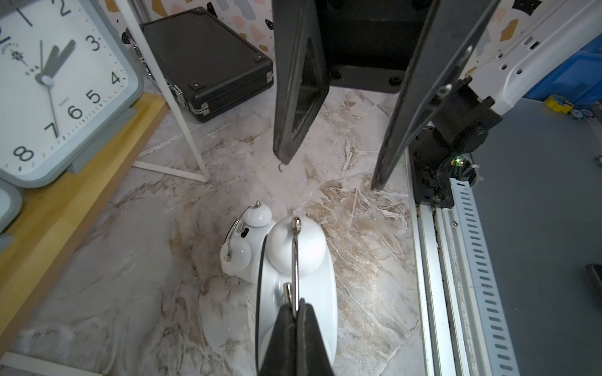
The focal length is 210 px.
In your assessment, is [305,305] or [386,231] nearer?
[305,305]

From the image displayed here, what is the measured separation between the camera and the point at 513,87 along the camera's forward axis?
0.284m

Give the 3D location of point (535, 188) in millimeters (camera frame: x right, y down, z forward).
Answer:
(498, -15, 439)

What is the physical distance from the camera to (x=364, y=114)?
501mm

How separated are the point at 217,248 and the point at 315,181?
20.2cm

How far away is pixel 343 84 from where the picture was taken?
0.492 ft

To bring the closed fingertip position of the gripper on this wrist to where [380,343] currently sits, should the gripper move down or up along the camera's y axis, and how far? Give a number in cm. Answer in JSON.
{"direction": "down", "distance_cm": 13.8}

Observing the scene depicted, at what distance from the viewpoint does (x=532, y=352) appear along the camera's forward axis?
0.966 feet

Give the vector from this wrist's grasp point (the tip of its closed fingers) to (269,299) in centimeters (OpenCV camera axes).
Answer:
(-1.5, 0.2, 1.8)

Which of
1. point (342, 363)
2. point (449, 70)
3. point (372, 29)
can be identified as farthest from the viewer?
point (342, 363)

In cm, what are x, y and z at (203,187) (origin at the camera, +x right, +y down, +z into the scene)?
(-16.7, -1.3, 37.4)

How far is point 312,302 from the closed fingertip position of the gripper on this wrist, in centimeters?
1.8

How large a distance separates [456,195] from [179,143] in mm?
549

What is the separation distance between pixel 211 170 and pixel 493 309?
506 millimetres

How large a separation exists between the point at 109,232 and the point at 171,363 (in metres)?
0.204

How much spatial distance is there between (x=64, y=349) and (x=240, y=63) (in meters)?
0.508

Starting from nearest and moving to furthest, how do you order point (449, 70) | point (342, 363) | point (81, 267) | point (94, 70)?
point (449, 70)
point (94, 70)
point (342, 363)
point (81, 267)

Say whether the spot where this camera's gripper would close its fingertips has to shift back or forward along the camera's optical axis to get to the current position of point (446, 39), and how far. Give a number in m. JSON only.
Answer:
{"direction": "back", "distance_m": 0.020}

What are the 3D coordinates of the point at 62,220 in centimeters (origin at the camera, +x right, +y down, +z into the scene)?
(-18.9, 1.9, 16.9)

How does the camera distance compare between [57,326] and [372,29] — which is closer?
[372,29]

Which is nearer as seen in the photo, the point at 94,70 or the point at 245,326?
the point at 94,70

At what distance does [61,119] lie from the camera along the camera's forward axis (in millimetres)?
177

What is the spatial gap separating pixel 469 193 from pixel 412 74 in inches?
17.52

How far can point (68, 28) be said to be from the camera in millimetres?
170

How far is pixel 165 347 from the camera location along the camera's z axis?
0.264m

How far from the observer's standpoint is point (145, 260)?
309 mm

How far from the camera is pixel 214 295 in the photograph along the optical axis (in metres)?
0.296
